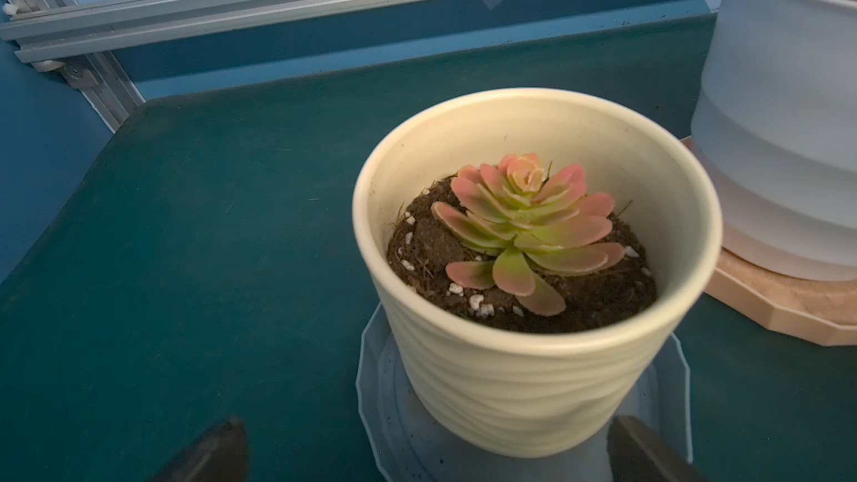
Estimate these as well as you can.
Say the move that gets the fingers lined up with the pink-tipped succulent at <528, 229>. Answer in m. Digits only. Count right and up as positive.
[0.034, 0.022]
Robot self-check: advance 0.1 m in gripper direction; still short of the pink-tipped succulent at <528, 229>? True or false?
False.
